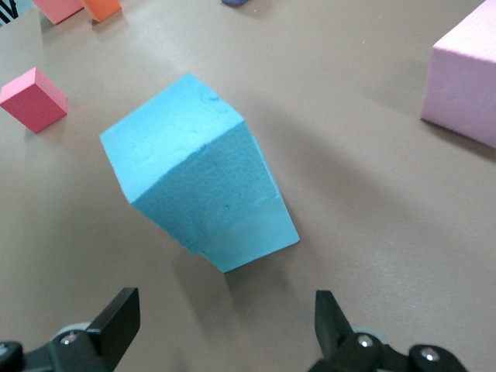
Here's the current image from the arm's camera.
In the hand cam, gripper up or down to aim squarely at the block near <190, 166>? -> Up.
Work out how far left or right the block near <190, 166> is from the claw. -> For the block near <190, 166>: 1.6 cm to the left.
